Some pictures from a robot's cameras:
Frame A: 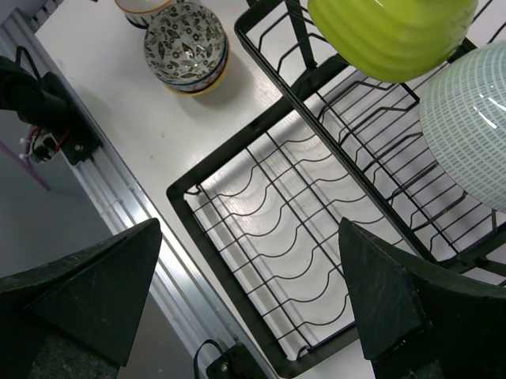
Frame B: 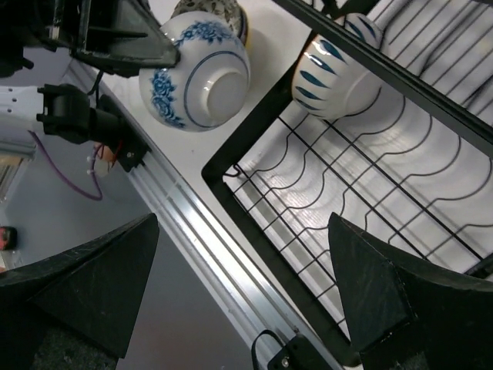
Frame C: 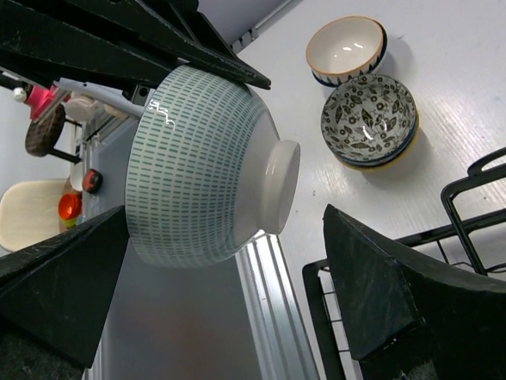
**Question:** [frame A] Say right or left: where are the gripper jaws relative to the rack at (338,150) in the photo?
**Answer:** left

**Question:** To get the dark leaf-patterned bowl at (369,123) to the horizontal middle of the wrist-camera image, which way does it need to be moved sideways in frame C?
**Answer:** left

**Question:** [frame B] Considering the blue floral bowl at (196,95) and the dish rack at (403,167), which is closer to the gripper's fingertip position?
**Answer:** blue floral bowl

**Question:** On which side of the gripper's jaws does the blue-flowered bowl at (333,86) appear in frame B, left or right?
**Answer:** right

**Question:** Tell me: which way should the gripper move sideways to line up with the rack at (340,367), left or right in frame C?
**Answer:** right

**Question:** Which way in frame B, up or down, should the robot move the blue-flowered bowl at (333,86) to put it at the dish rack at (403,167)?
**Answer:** down

